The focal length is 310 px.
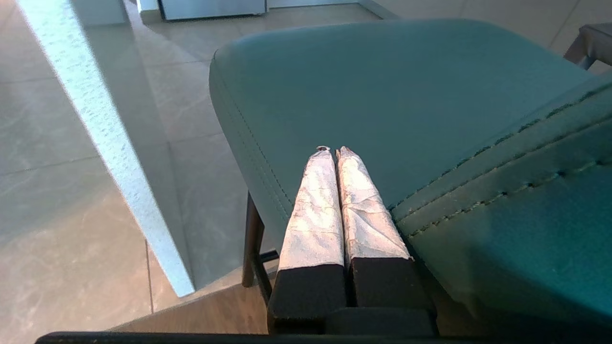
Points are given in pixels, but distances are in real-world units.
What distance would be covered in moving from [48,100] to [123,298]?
39.15 inches

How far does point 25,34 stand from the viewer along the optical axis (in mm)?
1601

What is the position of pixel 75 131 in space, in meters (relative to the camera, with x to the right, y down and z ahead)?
(-0.858, -0.163, 1.134)

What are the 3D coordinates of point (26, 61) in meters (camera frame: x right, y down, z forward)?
(-1.311, -0.531, 1.433)

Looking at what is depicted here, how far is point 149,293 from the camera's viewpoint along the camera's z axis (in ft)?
2.465

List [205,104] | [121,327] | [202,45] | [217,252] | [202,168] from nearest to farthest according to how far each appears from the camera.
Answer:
[121,327]
[217,252]
[202,168]
[205,104]
[202,45]

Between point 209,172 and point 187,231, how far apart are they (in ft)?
0.780

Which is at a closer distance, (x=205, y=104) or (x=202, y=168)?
(x=202, y=168)

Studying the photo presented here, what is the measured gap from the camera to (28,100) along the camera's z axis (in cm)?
123.2

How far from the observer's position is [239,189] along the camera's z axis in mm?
1015

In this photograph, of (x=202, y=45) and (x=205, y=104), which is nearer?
(x=205, y=104)

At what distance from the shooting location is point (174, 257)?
0.613 meters

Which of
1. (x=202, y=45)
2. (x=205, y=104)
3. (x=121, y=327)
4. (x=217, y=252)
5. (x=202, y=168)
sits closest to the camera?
(x=121, y=327)

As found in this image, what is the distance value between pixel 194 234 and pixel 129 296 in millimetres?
217

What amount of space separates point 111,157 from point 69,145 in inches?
35.06

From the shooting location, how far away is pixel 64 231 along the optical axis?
84.7 centimetres

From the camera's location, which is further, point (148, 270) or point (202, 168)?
point (202, 168)

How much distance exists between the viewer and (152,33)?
175.3cm

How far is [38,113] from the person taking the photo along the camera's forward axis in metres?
1.182

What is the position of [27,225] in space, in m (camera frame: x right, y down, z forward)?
(-0.774, 0.139, 0.848)

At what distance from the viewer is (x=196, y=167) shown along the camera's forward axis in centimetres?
106.2

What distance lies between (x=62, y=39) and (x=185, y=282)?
0.547 m

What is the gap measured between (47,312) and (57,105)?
2.925 ft
